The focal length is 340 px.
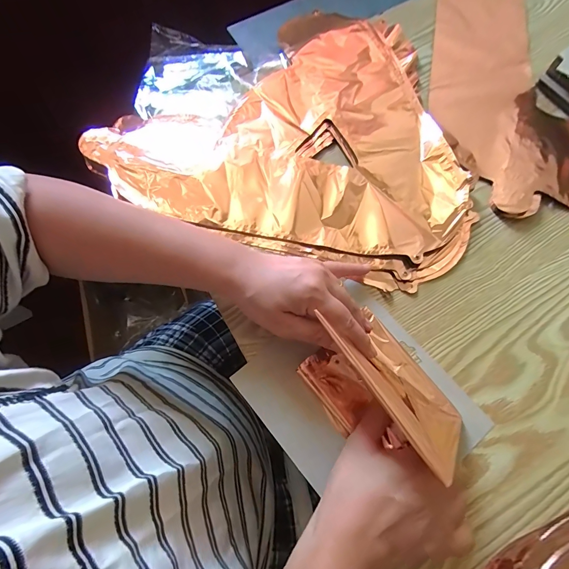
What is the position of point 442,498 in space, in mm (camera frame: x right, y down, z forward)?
(117, 159, 250)

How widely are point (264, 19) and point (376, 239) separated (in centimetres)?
39.9

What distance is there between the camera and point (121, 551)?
20.3cm

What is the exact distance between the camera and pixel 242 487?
1.197 ft

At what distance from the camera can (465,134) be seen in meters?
0.422

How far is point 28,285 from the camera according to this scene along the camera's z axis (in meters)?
0.285

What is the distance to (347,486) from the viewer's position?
25.6 cm

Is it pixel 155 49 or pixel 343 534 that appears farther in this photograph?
pixel 155 49

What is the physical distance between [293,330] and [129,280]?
160mm

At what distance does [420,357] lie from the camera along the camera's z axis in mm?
336

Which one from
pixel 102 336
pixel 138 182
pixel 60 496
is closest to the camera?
pixel 60 496

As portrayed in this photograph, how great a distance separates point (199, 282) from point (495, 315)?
0.986 ft

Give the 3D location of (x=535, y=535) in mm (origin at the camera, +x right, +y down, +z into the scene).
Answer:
(215, 215, 290)

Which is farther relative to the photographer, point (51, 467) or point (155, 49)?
point (155, 49)

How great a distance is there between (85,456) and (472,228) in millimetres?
415

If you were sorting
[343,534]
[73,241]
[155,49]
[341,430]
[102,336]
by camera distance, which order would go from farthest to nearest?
1. [102,336]
2. [155,49]
3. [341,430]
4. [73,241]
5. [343,534]

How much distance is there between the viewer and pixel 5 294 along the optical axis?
25.9 cm

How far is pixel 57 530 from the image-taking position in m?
0.177

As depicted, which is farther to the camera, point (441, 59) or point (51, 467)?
point (441, 59)

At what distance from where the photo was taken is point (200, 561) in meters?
0.270

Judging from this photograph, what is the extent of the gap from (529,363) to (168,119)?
49.3 cm

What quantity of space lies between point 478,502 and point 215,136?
1.561 ft

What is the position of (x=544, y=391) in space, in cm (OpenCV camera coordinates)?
(25.3, 10.5, 32.9)
